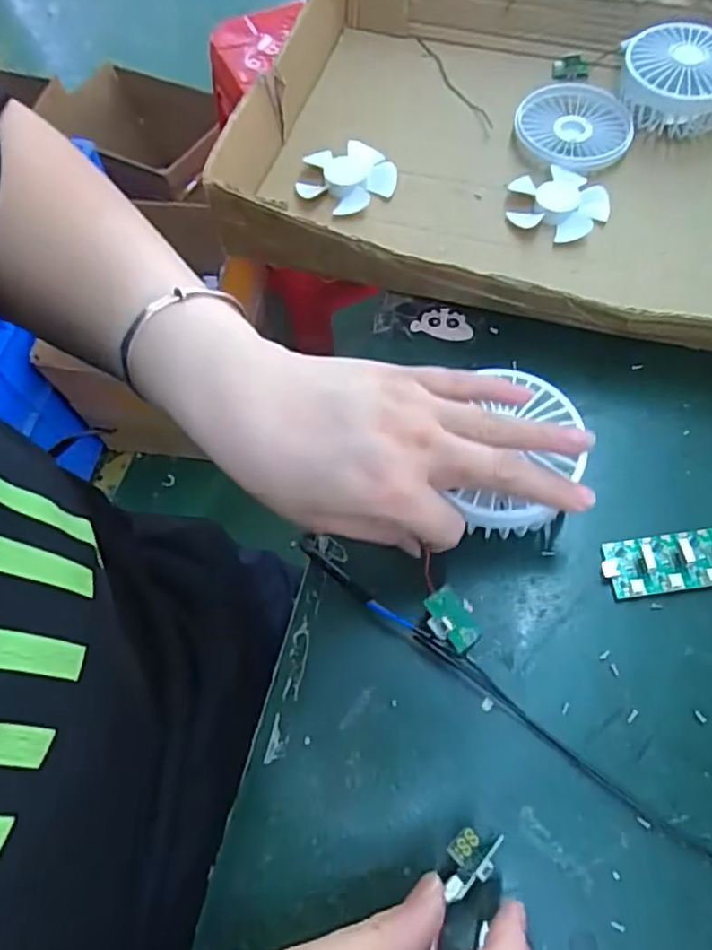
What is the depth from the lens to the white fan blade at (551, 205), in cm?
46.0
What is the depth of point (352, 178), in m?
0.459
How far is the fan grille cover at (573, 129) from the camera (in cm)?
48.7
